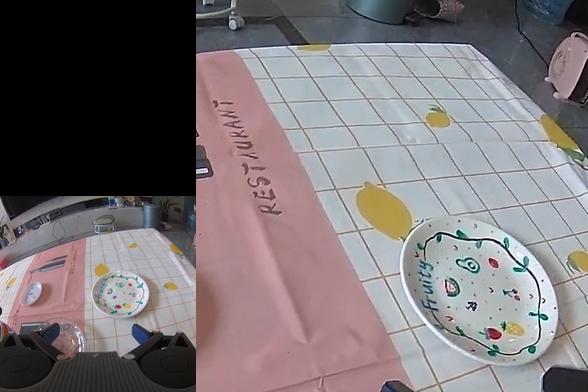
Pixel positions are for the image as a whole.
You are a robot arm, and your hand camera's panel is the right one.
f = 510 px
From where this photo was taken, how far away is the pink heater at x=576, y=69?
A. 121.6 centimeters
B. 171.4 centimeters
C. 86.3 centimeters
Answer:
B. 171.4 centimeters
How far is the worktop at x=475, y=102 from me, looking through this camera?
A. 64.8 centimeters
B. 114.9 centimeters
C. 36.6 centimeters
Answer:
A. 64.8 centimeters
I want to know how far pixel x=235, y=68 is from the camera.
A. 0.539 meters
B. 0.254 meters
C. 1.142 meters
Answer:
A. 0.539 meters
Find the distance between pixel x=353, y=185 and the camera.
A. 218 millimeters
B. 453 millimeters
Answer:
B. 453 millimeters
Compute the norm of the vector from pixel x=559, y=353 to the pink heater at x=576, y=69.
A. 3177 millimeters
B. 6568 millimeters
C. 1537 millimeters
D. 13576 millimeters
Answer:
C. 1537 millimeters
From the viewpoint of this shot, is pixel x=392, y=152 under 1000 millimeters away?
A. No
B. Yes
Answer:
B. Yes
